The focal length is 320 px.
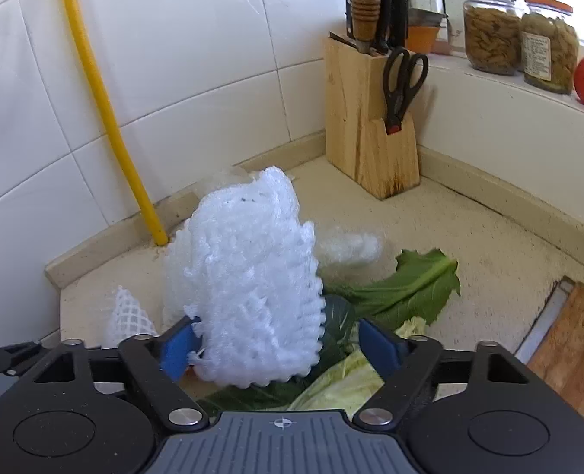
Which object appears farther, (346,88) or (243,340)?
(346,88)

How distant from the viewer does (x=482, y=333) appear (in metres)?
0.25

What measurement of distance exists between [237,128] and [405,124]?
250mm

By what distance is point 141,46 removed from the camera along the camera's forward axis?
1.105 feet

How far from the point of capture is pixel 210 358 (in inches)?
4.73

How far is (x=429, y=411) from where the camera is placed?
56 mm

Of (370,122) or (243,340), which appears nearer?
(243,340)

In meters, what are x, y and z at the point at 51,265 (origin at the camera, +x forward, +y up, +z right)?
(0.385, -0.039, -0.359)

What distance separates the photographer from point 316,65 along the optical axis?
0.49 metres

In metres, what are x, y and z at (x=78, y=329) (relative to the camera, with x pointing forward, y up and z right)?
(0.333, -0.115, -0.270)

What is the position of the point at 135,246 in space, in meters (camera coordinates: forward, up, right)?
(0.448, -0.013, -0.235)

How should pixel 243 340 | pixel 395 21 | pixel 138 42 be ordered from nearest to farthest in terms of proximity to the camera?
pixel 243 340
pixel 395 21
pixel 138 42

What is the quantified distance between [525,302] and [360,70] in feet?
1.03

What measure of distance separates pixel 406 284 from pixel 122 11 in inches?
18.00

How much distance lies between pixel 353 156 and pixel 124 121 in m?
0.32

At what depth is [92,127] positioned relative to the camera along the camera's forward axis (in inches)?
13.89

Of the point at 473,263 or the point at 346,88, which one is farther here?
the point at 346,88

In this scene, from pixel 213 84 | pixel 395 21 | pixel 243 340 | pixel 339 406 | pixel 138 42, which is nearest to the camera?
pixel 243 340

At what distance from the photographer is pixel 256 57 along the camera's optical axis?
43.3cm

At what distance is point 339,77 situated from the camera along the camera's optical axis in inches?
15.44

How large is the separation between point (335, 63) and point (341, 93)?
4.4 cm

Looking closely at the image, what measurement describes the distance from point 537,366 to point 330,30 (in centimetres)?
55.0

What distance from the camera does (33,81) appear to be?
0.894ft
